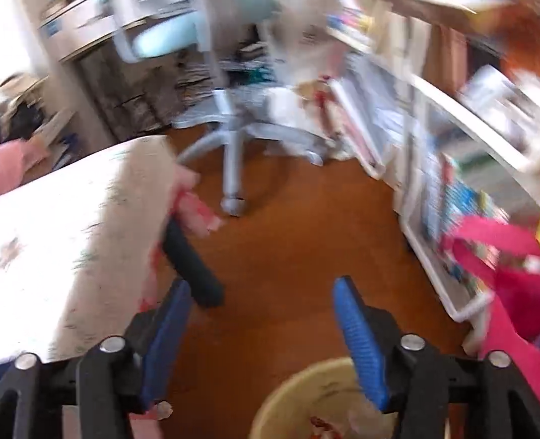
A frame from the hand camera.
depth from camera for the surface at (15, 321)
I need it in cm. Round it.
~25 cm
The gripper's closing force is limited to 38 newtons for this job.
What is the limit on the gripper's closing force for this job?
The closing force is limited to 38 newtons.
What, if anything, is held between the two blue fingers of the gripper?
Nothing
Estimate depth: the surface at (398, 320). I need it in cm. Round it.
~59 cm
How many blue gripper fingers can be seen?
Two
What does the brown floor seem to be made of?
Wood or wood-look flooring
